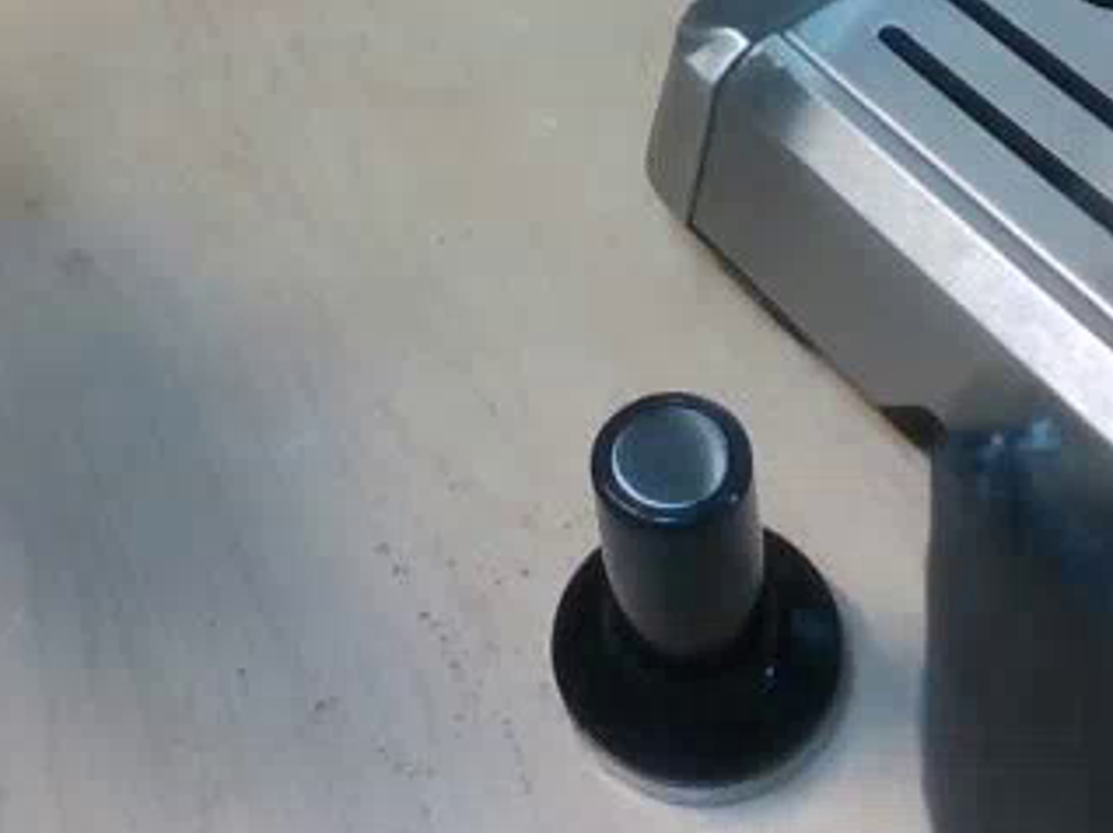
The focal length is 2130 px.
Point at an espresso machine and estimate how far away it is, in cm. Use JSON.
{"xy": [1086, 134], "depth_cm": 37.1}
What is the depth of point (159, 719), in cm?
39.1
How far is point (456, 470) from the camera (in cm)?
41.4
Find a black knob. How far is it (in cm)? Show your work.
Location: (698, 631)
Edges: (559, 670), (790, 545)
Apparent span = √((790 − 559)² + (670 − 545)²) = 263 px
Physical span ≈ 4.7 cm
Depth = focal length × physical span / apparent span = 2130 × 4.7 / 263 = 38.1 cm
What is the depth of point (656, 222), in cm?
44.5
